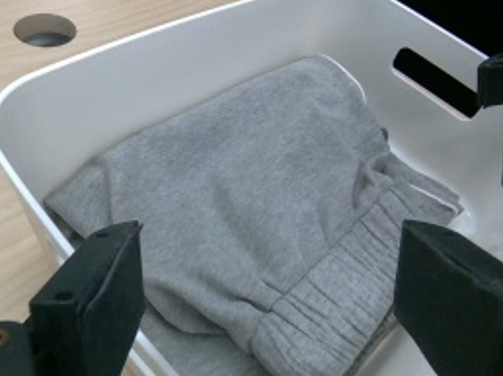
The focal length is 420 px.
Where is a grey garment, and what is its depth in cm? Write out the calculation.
Position in the image: (264, 184)
Opposite edges: (173, 117), (382, 318)
Apparent span = sqrt((382 - 173)^2 + (318 - 117)^2) = 290 px
Real span: about 16.5 cm
Depth = focal length * real span / apparent span = 420 * 16.5 / 290 = 23.9 cm
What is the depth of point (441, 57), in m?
0.286
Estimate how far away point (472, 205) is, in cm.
30.2
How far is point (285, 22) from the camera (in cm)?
29.1
